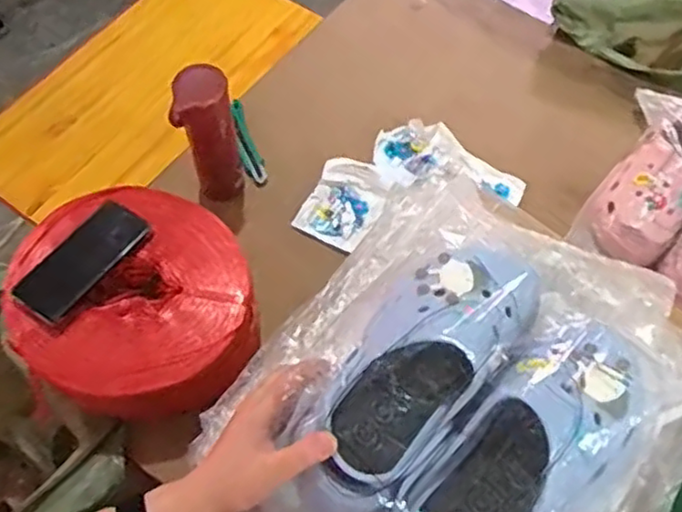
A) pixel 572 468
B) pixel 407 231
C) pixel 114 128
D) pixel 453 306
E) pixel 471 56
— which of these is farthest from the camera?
pixel 471 56

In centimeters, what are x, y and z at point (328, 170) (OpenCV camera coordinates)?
(-1.8, -12.7, 98.2)

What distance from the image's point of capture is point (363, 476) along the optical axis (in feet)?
1.598

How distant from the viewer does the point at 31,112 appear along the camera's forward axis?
1056 millimetres

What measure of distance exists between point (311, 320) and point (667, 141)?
62.4 cm

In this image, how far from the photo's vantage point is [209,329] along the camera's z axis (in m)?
0.751

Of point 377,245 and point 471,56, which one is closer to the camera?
point 377,245

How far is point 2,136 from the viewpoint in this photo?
1.037 meters

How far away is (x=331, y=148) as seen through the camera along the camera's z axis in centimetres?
114.7

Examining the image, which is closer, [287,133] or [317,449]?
[317,449]

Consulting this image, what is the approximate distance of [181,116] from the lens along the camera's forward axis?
79.3 centimetres

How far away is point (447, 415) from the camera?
490mm

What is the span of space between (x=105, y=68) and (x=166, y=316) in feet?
1.781

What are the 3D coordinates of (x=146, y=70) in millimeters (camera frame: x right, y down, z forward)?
(-322, -306, 1093)

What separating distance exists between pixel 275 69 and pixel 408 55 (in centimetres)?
23.8

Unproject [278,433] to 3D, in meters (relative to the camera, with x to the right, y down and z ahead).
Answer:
(-0.051, 0.144, 0.536)

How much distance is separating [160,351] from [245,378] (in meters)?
0.173

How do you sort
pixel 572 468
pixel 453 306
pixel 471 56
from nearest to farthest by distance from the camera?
pixel 572 468, pixel 453 306, pixel 471 56

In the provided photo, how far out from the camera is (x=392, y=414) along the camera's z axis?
19.14 inches

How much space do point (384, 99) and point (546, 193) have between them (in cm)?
32.8

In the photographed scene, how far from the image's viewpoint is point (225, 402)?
0.600m

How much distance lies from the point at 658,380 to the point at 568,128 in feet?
2.250

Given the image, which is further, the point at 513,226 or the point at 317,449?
the point at 513,226
